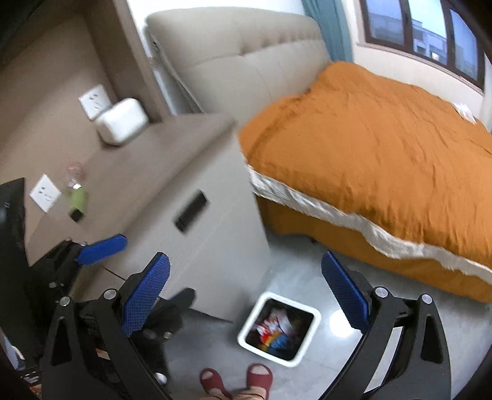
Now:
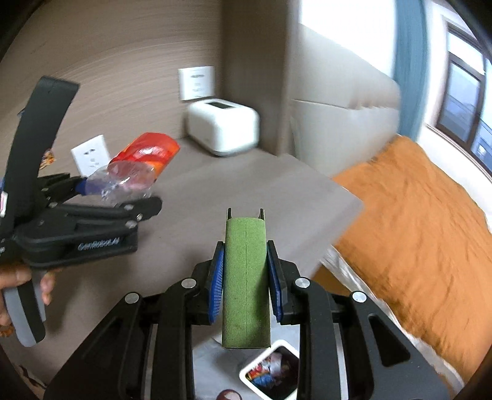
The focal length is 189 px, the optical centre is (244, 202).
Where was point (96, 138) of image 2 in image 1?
[43, 178]
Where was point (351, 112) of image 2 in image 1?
[245, 57]
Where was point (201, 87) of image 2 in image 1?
[100, 103]
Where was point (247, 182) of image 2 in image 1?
[134, 151]
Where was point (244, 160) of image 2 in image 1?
[138, 138]
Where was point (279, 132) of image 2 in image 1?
[154, 102]
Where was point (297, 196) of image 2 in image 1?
[169, 139]
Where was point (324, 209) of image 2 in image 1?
[190, 137]
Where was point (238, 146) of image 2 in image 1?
[130, 131]
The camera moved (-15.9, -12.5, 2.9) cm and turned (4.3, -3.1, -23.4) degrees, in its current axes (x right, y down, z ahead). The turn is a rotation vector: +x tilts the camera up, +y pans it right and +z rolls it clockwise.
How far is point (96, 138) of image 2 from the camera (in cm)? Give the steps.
In image 1: (43, 178)
Lens distortion: too large to triangulate
Depth ≈ 31.2 cm
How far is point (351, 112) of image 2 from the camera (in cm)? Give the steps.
In image 1: (245, 57)
Lens distortion: too large to triangulate
Depth ≈ 57.9 cm
